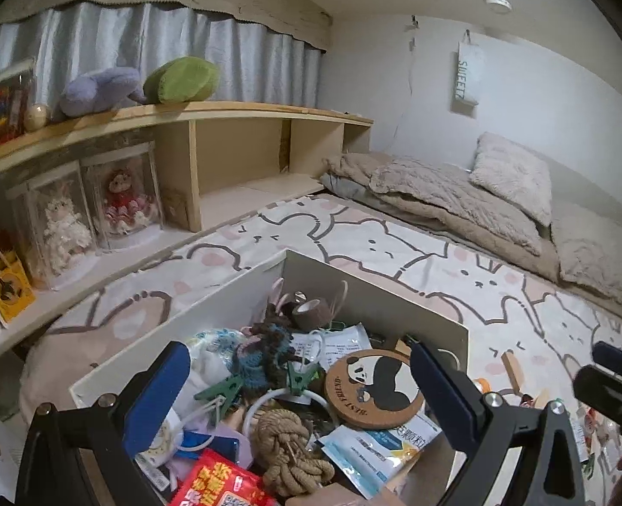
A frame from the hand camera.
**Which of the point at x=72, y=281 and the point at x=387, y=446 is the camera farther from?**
the point at x=72, y=281

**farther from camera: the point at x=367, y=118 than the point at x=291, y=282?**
yes

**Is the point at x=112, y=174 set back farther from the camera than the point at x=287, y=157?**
no

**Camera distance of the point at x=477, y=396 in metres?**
Approximately 0.065m.

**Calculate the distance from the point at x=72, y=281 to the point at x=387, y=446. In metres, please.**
About 0.545m.

